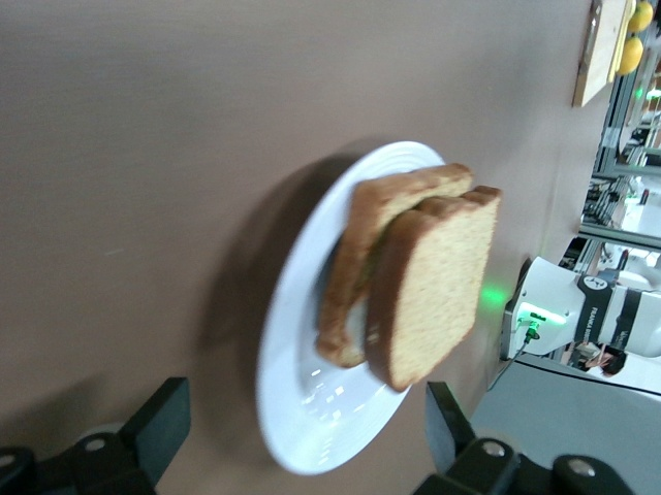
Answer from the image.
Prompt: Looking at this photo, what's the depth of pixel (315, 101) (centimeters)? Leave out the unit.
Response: 21

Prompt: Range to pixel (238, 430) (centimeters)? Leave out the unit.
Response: 23

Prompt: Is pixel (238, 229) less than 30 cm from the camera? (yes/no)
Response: yes

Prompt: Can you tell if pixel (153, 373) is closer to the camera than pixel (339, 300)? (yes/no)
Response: yes

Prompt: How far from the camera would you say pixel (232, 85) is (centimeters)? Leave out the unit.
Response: 17

